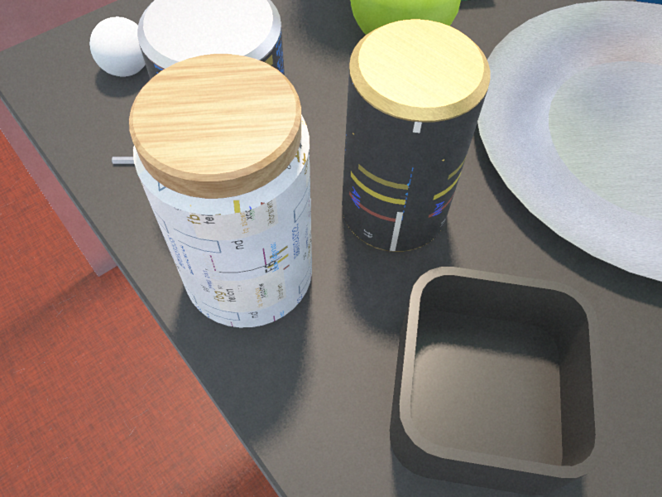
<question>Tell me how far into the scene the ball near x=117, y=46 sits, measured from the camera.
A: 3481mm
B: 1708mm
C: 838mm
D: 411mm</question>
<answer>D</answer>
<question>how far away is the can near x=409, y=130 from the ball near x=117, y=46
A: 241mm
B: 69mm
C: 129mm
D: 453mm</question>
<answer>A</answer>
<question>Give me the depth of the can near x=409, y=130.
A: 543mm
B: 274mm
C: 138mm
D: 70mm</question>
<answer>B</answer>
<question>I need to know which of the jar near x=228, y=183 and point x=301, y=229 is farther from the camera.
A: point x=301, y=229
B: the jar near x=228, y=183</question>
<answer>A</answer>
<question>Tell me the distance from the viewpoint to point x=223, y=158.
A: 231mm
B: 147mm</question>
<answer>A</answer>
